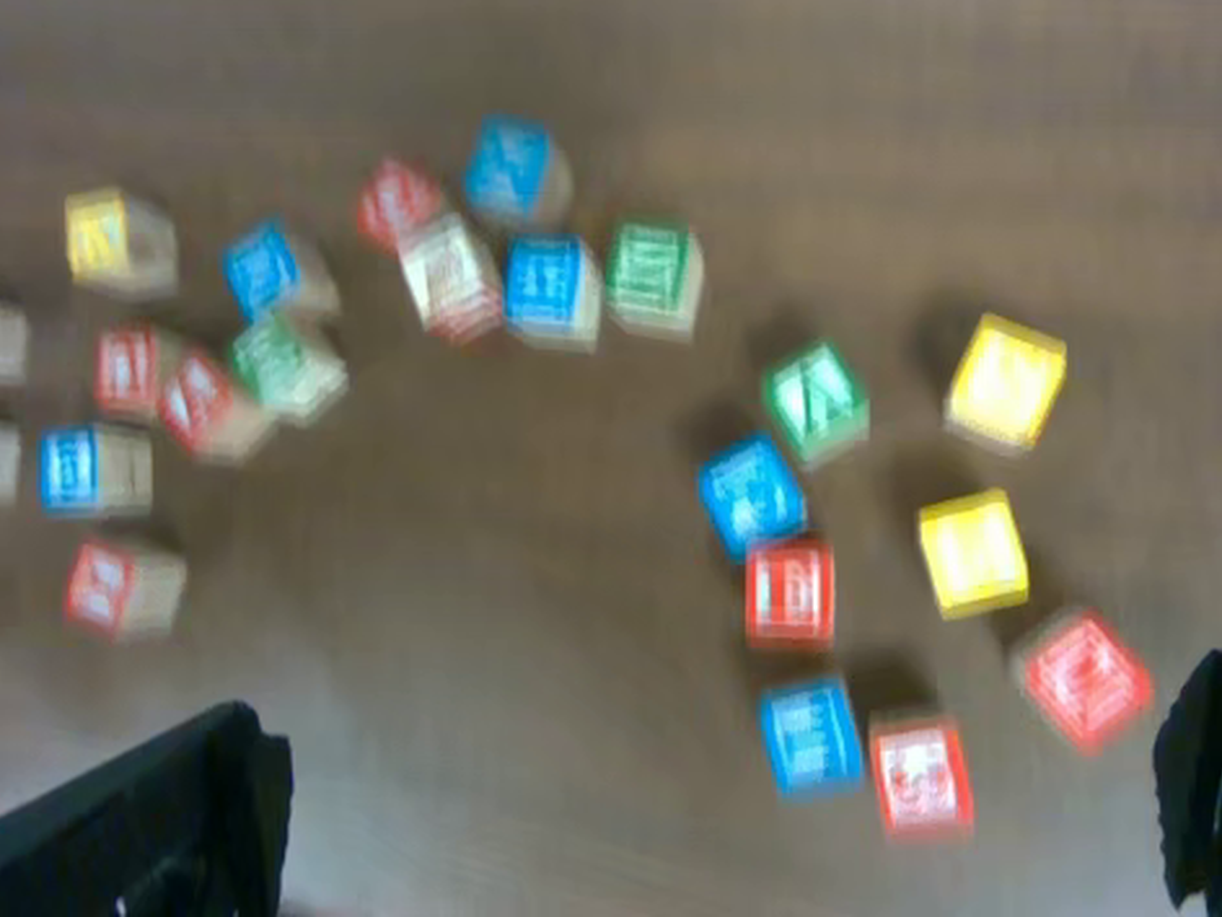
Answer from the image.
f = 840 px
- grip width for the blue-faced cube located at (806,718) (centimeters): 3
